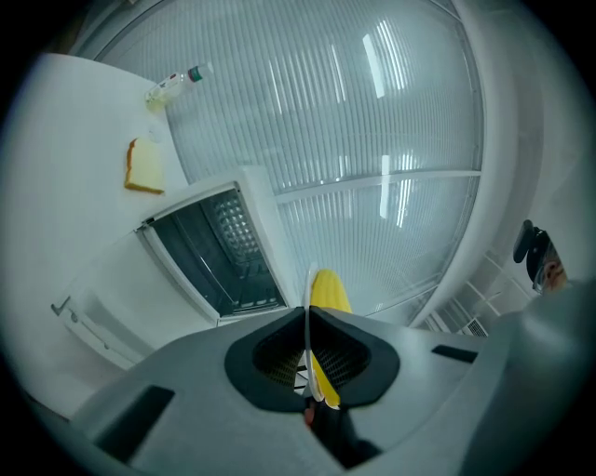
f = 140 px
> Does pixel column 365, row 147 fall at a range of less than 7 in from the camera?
no
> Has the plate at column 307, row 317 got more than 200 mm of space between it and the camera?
no
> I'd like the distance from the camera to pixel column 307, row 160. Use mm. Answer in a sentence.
The z-distance from the camera to pixel column 307, row 160 is 428 mm.
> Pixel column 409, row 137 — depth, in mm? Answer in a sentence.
Measured from the camera, pixel column 409, row 137 is 407 mm away.
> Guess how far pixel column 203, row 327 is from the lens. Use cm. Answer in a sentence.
In camera coordinates, pixel column 203, row 327 has a depth of 31 cm.
